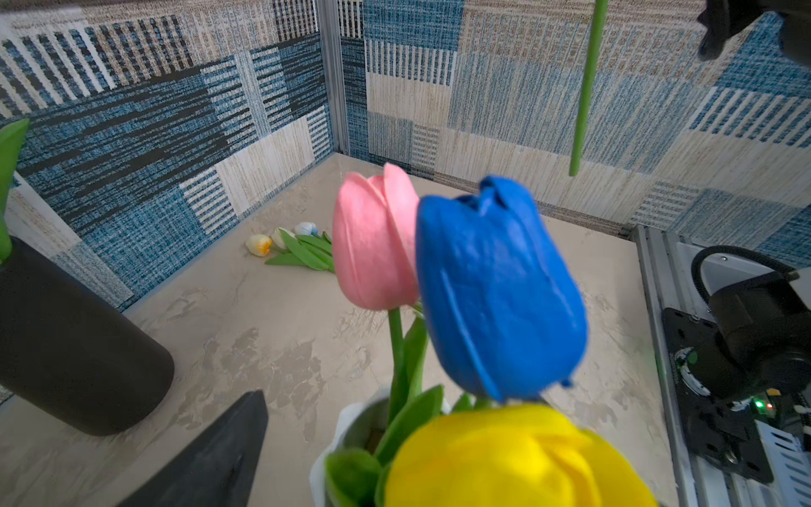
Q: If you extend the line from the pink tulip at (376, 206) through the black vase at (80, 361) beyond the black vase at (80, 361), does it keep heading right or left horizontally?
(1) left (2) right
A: (1)
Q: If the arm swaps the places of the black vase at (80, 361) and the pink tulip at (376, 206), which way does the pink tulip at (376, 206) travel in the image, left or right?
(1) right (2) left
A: (2)
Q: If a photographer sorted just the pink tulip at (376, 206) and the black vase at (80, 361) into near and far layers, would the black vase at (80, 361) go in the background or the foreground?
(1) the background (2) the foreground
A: (1)
